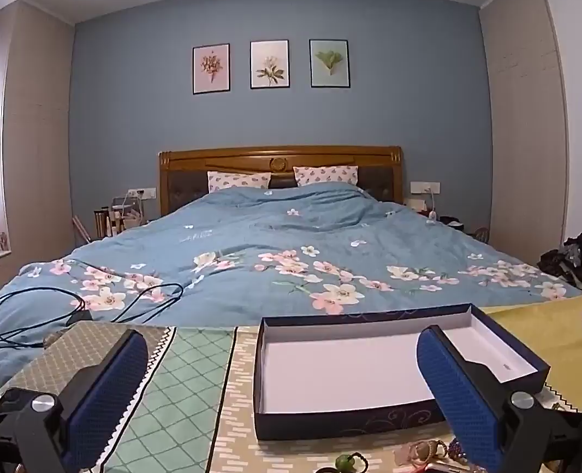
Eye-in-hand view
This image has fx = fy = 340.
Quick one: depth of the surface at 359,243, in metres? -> 1.31 m
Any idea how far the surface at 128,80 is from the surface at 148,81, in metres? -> 0.20 m
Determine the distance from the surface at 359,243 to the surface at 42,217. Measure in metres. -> 2.38 m
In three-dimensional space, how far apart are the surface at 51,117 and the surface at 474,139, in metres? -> 3.51 m
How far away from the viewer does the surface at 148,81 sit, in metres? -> 2.34 m
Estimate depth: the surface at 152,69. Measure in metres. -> 2.32 m
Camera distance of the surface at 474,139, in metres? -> 2.41 m
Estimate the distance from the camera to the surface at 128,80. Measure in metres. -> 2.33 m
